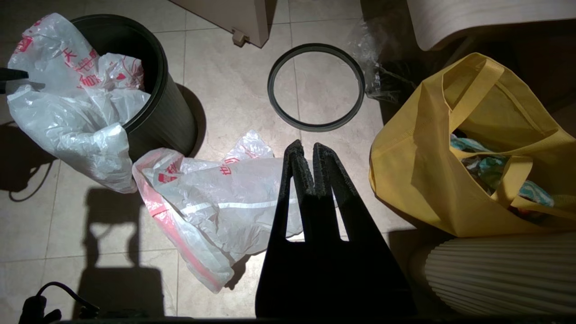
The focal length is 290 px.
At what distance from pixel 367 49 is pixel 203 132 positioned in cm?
47.3

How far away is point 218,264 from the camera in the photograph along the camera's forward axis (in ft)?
1.539

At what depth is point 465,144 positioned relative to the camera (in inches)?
19.65

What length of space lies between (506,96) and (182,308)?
70.0cm

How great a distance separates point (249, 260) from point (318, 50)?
0.581 meters

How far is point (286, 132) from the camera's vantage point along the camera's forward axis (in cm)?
73.5

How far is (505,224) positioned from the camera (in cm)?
39.4

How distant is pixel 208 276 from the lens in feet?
1.544

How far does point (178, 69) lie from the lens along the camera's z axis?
783 mm

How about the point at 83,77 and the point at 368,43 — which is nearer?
the point at 83,77

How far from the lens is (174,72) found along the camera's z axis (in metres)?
0.783

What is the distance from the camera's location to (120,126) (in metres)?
0.447

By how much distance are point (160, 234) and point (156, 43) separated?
1.344 feet

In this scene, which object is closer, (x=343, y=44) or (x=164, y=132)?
(x=164, y=132)

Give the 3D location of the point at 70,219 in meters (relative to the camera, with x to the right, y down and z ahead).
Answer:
(-0.514, 0.138, 0.672)

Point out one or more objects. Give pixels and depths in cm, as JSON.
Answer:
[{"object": "new bag", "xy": [216, 198], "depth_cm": 50.9}, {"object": "bin", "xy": [162, 113], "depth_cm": 51.2}]

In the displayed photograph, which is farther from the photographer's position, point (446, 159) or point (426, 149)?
point (426, 149)

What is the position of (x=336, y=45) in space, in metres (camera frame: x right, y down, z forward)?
(0.135, -0.325, 0.807)
